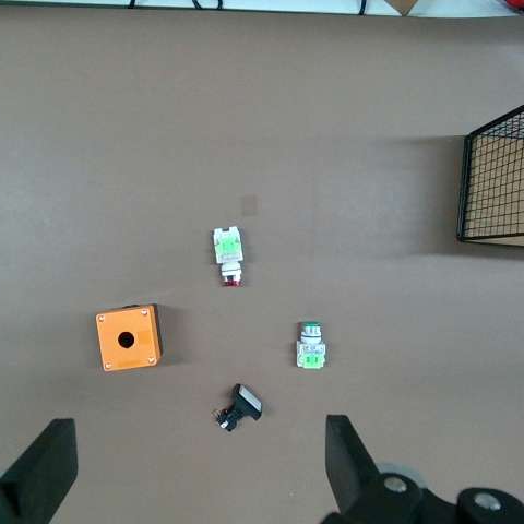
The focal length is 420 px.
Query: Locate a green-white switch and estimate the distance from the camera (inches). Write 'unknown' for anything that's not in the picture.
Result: <310, 346>, 23.4 inches
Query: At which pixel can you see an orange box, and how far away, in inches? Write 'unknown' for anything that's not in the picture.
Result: <129, 337>, 22.1 inches
